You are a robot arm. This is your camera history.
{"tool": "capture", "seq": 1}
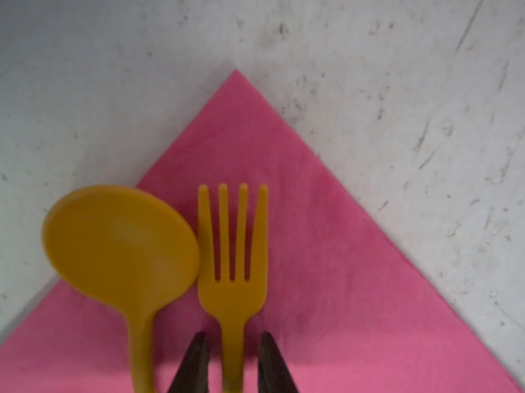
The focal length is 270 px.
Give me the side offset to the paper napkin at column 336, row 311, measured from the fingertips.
right 1.4 inches
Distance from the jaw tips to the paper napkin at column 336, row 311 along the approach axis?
0.2 inches
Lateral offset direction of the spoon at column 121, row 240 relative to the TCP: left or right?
left
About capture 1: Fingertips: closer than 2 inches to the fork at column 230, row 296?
yes
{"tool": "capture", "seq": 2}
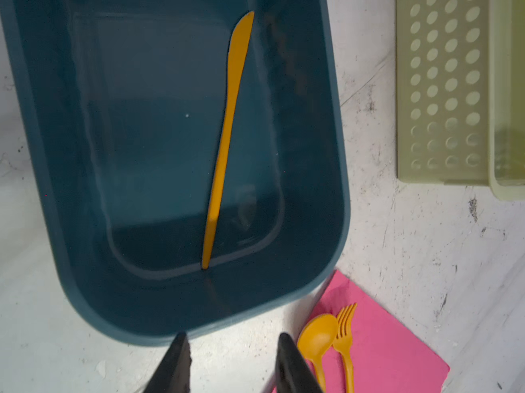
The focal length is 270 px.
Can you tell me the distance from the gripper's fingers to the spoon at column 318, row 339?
6.6 inches
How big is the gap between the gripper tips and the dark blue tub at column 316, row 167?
5.2 inches
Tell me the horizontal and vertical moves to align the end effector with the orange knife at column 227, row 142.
left 0.2 inches; up 1.1 inches
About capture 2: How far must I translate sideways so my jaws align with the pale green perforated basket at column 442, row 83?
right 7.0 inches
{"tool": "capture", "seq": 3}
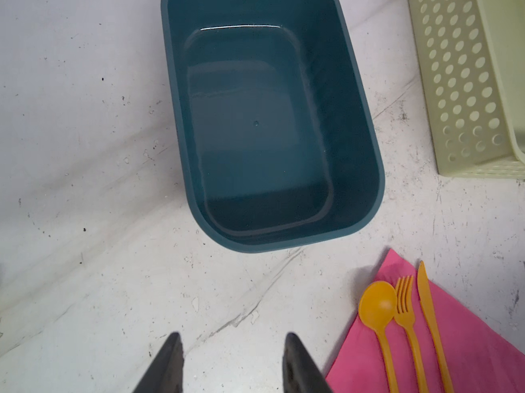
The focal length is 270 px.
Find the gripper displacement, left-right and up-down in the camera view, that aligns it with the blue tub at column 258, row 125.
right 1.1 inches; up 0.8 inches
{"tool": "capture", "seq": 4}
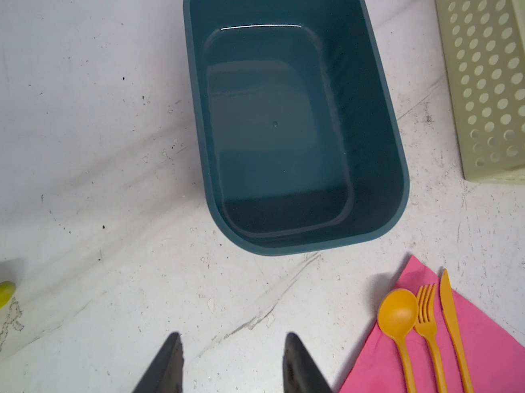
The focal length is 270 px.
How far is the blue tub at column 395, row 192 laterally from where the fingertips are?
right 5.2 inches
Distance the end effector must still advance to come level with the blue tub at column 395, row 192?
5.3 inches
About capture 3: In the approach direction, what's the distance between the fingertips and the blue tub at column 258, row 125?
8.8 inches
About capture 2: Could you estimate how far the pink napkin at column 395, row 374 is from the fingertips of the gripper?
10.8 inches
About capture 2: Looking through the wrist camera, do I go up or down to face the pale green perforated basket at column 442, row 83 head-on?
up
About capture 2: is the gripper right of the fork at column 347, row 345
no
